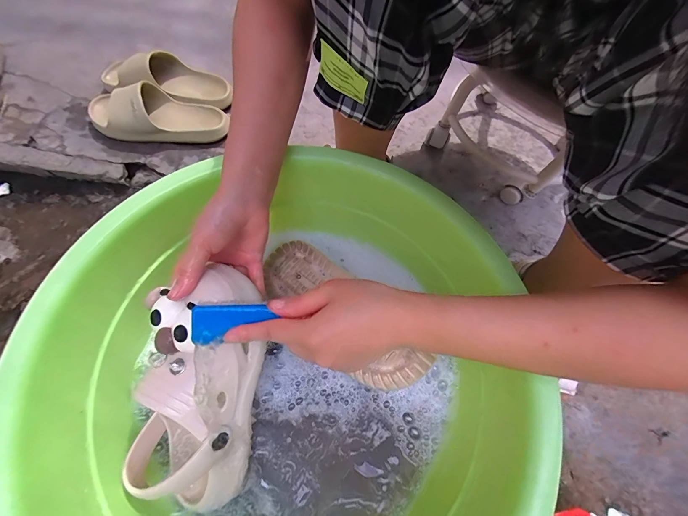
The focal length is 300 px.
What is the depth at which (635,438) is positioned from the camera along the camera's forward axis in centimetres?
41.3

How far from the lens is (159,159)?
1.825ft

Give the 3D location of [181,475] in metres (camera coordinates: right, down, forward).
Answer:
(-0.140, 0.188, 0.260)

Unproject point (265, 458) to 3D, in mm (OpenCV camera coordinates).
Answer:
(-85, 217, 326)

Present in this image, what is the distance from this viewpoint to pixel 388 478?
0.321 meters

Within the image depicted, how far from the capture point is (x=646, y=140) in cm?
16.7

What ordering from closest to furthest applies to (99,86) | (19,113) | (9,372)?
(9,372)
(19,113)
(99,86)

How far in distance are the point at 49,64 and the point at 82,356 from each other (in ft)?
2.433

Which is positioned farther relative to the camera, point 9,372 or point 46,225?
point 46,225

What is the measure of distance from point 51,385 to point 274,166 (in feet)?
0.910

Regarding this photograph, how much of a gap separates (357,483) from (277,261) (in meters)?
0.274

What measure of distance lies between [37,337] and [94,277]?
64mm

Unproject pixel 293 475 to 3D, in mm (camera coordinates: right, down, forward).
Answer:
(-54, 232, 323)

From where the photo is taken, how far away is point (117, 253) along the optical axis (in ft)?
1.025

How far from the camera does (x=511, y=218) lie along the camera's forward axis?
1.780 feet

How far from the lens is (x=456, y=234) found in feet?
1.142

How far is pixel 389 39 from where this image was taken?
8.94 inches

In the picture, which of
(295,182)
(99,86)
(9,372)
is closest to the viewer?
(9,372)

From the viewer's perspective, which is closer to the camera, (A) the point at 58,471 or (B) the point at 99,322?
(A) the point at 58,471

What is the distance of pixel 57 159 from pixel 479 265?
72.3 centimetres

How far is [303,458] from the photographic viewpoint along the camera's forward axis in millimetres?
333

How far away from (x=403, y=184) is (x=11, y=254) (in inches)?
25.48

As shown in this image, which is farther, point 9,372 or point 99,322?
point 99,322
